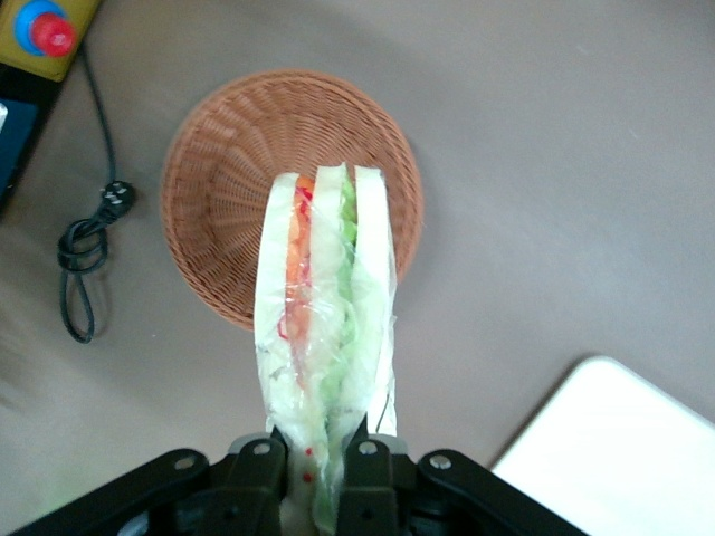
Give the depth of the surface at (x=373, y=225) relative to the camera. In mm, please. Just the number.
176
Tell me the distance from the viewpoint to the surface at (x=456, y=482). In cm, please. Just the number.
10.0
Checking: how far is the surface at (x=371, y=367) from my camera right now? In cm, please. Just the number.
14.2
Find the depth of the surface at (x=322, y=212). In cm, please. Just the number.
17.4
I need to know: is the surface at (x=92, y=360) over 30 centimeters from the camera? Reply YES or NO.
YES
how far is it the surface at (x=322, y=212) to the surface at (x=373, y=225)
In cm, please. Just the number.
2.1
